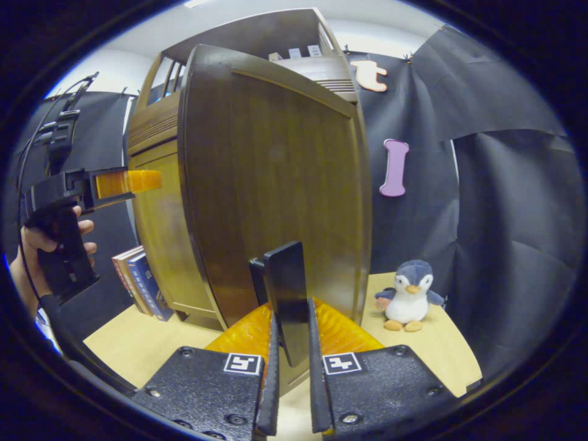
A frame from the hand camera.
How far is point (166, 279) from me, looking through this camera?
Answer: about 17.3 inches
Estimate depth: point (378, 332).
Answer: about 17.1 inches
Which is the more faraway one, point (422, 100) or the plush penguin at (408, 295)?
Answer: point (422, 100)
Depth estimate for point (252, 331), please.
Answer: about 3.7 inches
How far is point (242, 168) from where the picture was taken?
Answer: about 5.6 inches
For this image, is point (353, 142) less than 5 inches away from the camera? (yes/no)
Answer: no
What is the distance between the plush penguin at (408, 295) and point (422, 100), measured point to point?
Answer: about 41.3 inches
